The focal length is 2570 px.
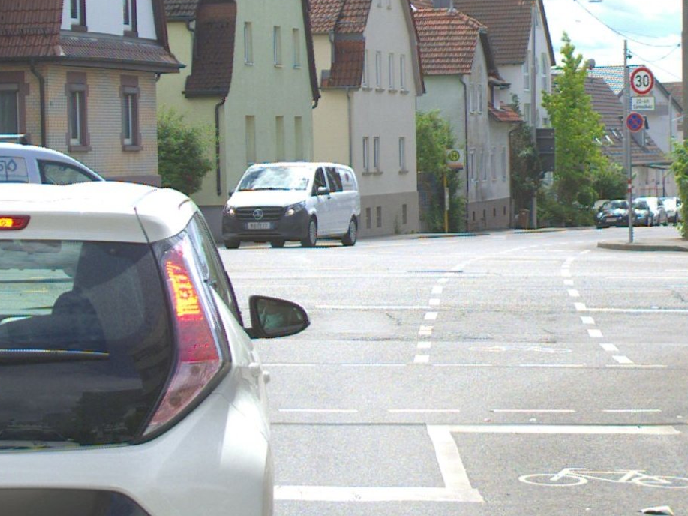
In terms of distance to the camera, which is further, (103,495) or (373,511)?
(373,511)

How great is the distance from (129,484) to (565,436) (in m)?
8.59

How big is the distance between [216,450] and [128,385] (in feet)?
1.01

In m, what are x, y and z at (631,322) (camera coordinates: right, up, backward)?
(2.97, -0.66, -26.64)

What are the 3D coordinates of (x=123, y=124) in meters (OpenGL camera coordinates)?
(-5.79, 3.49, -67.29)

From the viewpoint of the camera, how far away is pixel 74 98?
6408 centimetres

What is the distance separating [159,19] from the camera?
229ft

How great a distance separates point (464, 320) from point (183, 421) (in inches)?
775

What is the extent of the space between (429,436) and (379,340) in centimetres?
859

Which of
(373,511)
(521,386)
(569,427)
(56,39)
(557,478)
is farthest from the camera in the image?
(56,39)

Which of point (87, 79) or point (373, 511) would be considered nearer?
point (373, 511)

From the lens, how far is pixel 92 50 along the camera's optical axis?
6381 cm

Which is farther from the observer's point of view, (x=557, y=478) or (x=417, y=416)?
(x=417, y=416)

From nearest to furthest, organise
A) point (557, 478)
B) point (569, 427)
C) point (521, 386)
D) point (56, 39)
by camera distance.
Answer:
point (557, 478), point (569, 427), point (521, 386), point (56, 39)

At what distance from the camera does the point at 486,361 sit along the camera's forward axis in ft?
69.4

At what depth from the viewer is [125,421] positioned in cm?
677

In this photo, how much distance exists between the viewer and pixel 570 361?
21.0m

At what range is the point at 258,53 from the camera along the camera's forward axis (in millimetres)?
77865

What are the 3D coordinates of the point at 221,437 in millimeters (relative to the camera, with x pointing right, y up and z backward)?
(-325, -475, -6835)

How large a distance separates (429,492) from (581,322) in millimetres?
14218

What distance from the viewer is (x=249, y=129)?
252ft

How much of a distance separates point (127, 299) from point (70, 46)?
187ft

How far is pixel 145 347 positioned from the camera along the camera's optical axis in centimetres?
682
